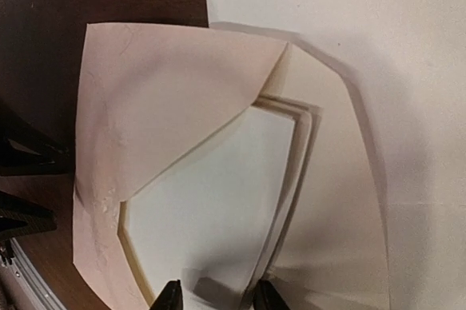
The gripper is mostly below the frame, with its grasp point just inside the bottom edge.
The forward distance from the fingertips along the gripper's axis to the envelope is 1.3 inches.
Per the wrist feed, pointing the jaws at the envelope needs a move up.
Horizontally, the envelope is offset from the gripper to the left.
